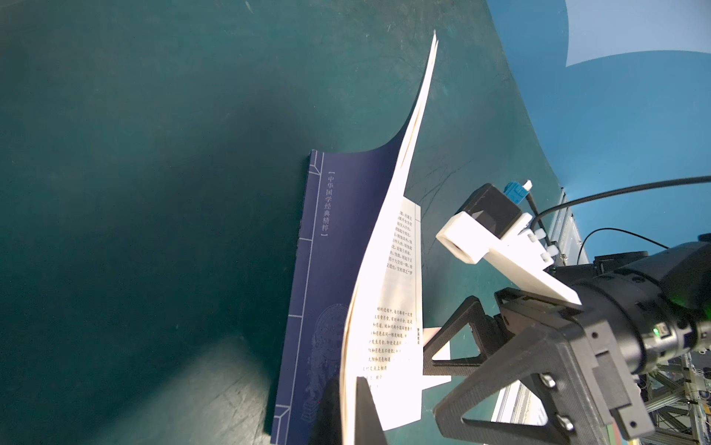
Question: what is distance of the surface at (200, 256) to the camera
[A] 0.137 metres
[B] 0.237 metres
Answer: A

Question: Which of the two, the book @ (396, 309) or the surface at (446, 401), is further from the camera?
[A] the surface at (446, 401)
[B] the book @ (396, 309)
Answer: B

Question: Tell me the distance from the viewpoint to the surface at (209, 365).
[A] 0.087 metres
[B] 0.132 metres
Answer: B

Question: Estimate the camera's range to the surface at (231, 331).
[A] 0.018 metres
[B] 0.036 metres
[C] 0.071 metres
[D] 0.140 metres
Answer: D

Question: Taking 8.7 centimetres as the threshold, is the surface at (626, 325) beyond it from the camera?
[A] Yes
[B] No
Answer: A

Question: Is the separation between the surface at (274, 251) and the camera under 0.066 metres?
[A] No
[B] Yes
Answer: A

